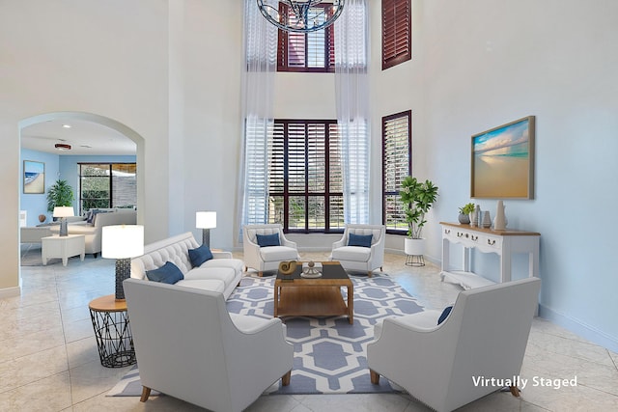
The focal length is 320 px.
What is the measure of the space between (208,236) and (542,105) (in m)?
5.00

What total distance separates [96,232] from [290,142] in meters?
4.80

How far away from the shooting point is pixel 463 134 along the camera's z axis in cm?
540

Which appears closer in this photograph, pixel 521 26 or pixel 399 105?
pixel 521 26

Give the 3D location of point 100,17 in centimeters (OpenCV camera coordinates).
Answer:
(-323, -292, 501)

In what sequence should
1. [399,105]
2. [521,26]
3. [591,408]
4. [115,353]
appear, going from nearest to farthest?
[591,408]
[115,353]
[521,26]
[399,105]

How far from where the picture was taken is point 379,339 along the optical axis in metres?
2.24

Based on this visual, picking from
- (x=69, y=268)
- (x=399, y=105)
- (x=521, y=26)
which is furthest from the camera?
(x=399, y=105)

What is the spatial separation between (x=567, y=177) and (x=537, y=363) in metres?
1.93

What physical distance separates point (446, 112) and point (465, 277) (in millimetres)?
3056

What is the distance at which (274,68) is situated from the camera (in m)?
7.71

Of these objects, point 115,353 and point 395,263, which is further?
point 395,263

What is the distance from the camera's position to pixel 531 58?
12.6 feet

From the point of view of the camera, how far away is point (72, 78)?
479cm

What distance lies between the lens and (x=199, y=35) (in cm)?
708

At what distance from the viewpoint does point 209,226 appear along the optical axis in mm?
5449

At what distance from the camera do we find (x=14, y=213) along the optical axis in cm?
444

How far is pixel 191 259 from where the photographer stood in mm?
4574

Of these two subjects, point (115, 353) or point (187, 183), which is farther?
point (187, 183)

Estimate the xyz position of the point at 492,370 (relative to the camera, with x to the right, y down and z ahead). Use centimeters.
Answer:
(114, 103, 200)

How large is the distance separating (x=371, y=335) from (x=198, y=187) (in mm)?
5196

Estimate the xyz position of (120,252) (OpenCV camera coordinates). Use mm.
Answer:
(-1638, 402, 2801)

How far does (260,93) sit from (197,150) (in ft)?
6.72
